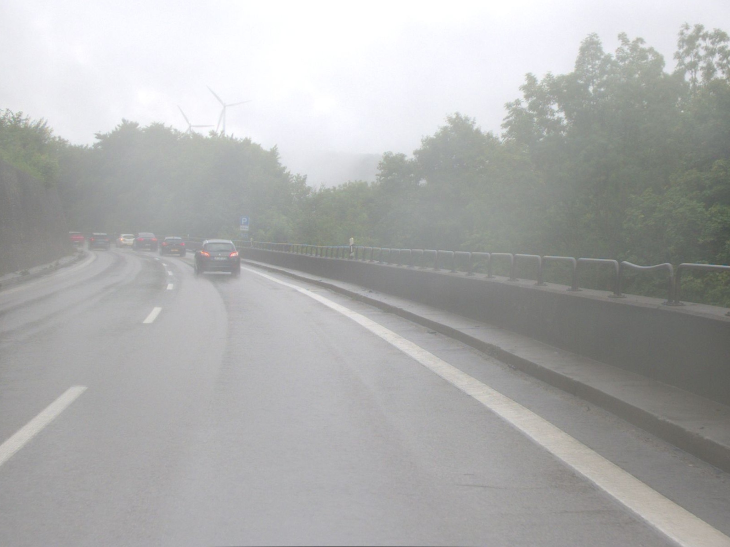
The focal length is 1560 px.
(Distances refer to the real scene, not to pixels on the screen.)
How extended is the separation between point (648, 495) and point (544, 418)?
412 centimetres

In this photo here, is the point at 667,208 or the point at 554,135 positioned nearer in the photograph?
the point at 667,208

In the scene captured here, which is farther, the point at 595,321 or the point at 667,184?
the point at 667,184

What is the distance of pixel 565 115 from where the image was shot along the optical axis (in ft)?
209

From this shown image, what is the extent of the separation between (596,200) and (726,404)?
181ft

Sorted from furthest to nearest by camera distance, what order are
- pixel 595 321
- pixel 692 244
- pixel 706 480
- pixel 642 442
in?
1. pixel 692 244
2. pixel 595 321
3. pixel 642 442
4. pixel 706 480

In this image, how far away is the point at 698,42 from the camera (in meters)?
58.2

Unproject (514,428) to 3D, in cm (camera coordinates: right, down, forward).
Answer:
(121, 124, 1267)

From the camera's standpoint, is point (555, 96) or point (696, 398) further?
point (555, 96)

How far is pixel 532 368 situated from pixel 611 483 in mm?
7879

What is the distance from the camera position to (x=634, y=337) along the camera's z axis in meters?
16.3

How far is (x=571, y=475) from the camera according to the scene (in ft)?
34.0

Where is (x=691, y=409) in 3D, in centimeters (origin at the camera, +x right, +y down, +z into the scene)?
(270, 111, 1299)

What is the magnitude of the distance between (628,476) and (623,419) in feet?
9.60

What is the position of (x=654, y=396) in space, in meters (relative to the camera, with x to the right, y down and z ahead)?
(2.56, 1.08, 13.86)

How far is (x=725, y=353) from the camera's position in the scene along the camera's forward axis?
13.1 metres

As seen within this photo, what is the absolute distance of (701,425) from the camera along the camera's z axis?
11.6 m

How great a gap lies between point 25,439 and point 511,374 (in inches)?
307

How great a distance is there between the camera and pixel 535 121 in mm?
59994

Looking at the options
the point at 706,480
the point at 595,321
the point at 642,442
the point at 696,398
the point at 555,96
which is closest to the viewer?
the point at 706,480

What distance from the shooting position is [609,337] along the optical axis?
1737 centimetres

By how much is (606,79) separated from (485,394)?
46975 mm

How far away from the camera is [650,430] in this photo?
12.2 m
